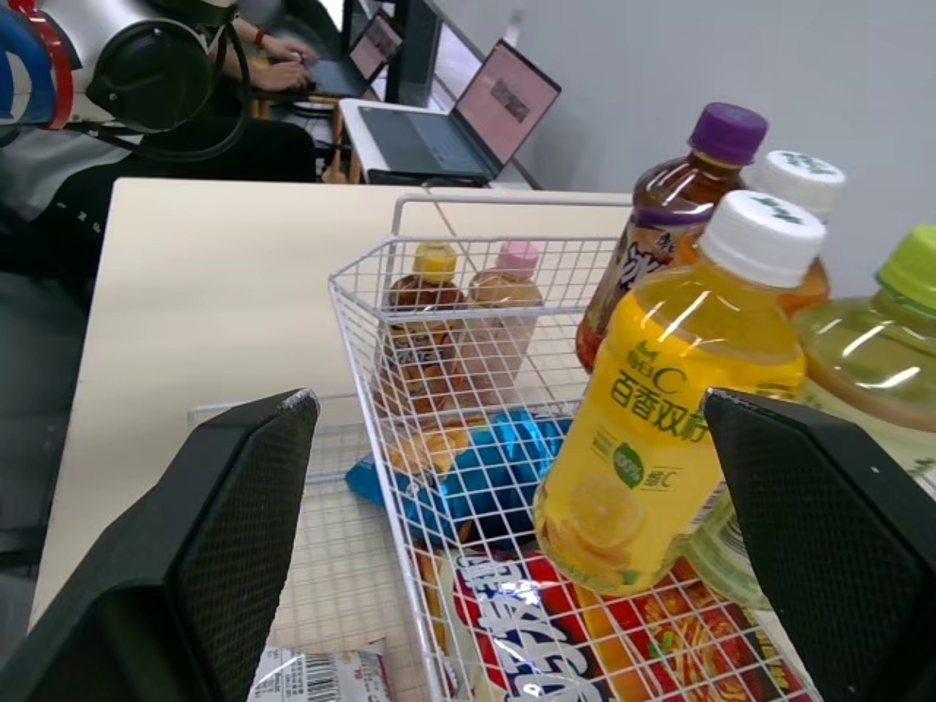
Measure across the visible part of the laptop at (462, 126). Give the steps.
Actual size ≈ 36.8 cm
Edge pixels: (387, 163), (553, 82)
Size in the image = √((553 - 387)² + (163 - 82)²) = 185 px
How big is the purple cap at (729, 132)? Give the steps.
Actual size ≈ 2.9 cm
Edge pixels: (700, 119), (758, 146)
Size in the image = √((758 - 700)² + (146 - 119)²) = 64 px
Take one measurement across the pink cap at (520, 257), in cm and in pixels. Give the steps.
Actual size ≈ 2.8 cm
Edge pixels: (500, 251), (537, 263)
Size in the image = √((537 - 500)² + (263 - 251)²) = 39 px
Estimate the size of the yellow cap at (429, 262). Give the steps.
Actual size ≈ 3.0 cm
Edge pixels: (414, 262), (457, 262)
Size in the image = 457 - 414 = 43 px
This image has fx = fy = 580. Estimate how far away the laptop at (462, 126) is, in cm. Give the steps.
Distance from the camera = focal length · actual size / size in the image = 580 · 36.8 / 185 = 115.4 cm
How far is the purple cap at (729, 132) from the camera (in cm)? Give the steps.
Distance from the camera = focal length · actual size / size in the image = 580 · 2.9 / 64 = 26.3 cm
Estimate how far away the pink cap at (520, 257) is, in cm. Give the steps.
Distance from the camera = focal length · actual size / size in the image = 580 · 2.8 / 39 = 41.6 cm
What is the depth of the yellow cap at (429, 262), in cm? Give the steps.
Distance from the camera = focal length · actual size / size in the image = 580 · 3.0 / 43 = 40.5 cm
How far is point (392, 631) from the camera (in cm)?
34.5
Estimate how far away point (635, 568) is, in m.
0.218
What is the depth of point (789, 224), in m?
0.150
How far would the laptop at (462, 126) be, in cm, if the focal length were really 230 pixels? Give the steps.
Distance from the camera = focal length · actual size / size in the image = 230 · 36.8 / 185 = 45.8 cm
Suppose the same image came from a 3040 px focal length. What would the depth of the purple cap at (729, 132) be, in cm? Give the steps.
Distance from the camera = focal length · actual size / size in the image = 3040 · 2.9 / 64 = 137.8 cm
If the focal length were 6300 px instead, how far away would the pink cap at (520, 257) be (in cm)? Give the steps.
Distance from the camera = focal length · actual size / size in the image = 6300 · 2.8 / 39 = 452.3 cm
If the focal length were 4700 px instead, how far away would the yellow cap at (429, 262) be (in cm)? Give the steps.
Distance from the camera = focal length · actual size / size in the image = 4700 · 3.0 / 43 = 327.9 cm
